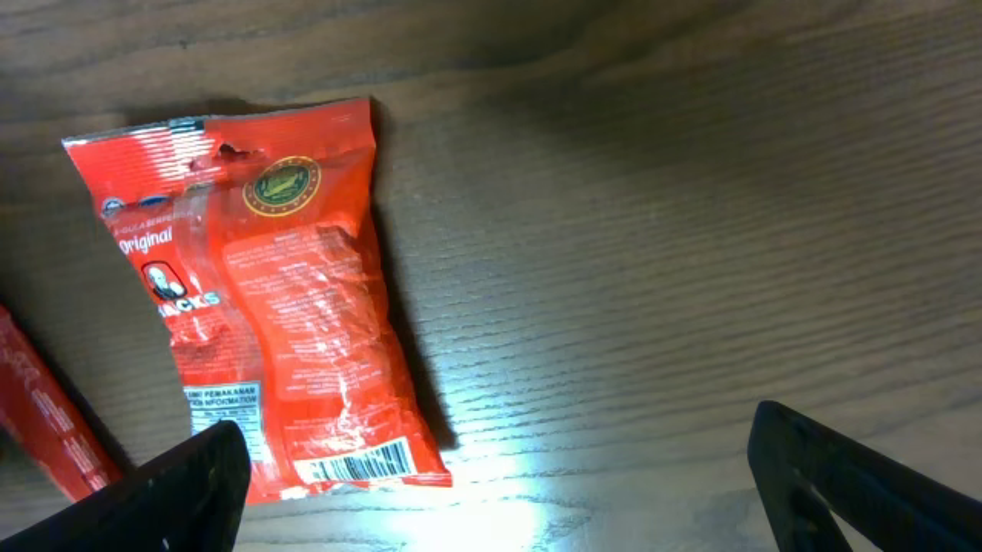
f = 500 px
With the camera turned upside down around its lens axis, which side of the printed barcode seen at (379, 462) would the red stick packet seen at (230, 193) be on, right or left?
right
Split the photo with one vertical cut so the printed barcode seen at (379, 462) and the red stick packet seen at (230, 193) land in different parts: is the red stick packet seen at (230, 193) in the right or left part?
left
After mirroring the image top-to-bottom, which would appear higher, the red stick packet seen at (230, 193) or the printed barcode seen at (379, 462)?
the printed barcode
